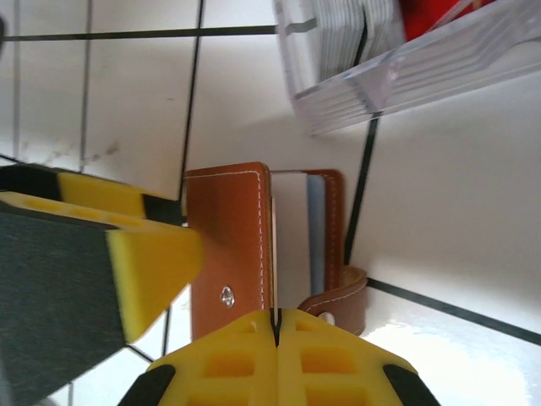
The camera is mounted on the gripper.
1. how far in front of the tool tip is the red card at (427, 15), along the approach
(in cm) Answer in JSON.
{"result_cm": 2.4}
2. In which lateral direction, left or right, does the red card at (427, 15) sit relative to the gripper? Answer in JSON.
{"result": "right"}
